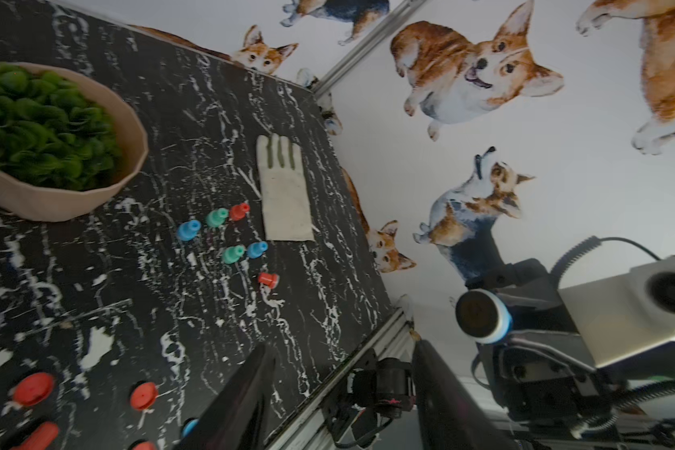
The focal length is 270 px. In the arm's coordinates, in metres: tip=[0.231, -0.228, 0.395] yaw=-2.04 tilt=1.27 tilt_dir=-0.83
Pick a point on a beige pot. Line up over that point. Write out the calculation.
Beige pot: pixel (50, 206)
Going straight down, the gripper lands at: (88, 394)
Gap right in the image ~ -0.111 m
Gap up in the image ~ 0.142 m
Image right, in the arm's axes = (cos(yaw), sin(yaw)) = (cos(-2.04), sin(-2.04)) = (-0.452, -0.892)
Image up, in the arm's axes = (-sin(yaw), cos(yaw)) = (0.892, -0.452)
Move = gap right * image right + gap up * image up = -0.111 * (-0.452, -0.892) + 0.142 * (0.892, -0.452) = (0.177, 0.035) m
New position = tip + move = (0.231, -0.228) + (0.177, 0.035) = (0.408, -0.193) m
Length of the move = sqrt(0.177**2 + 0.035**2) = 0.180 m
Lined up before the move (within 0.02 m)? 0.180 >= 0.02, so no
